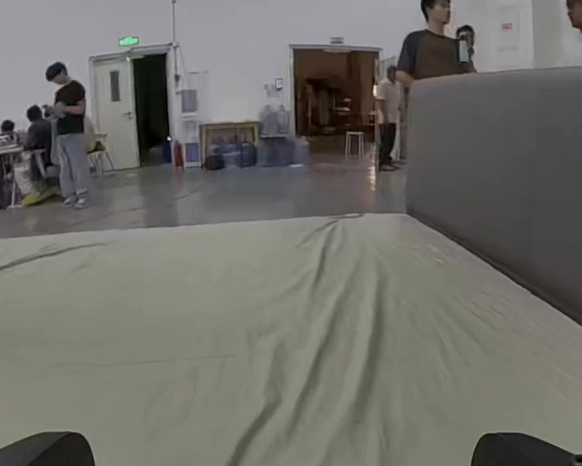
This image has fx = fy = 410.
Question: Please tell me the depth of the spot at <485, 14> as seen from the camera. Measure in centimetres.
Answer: Close to 701.1 centimetres.

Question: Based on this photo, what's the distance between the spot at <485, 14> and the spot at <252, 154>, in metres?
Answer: Straight line: 5.553 metres.

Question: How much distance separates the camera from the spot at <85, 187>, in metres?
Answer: Approximately 4.220 metres.

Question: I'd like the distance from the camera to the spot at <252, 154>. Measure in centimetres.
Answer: Roughly 648.5 centimetres from the viewpoint.

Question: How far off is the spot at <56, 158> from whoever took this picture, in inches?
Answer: 166.5 inches from the camera.

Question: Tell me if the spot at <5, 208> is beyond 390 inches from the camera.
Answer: no

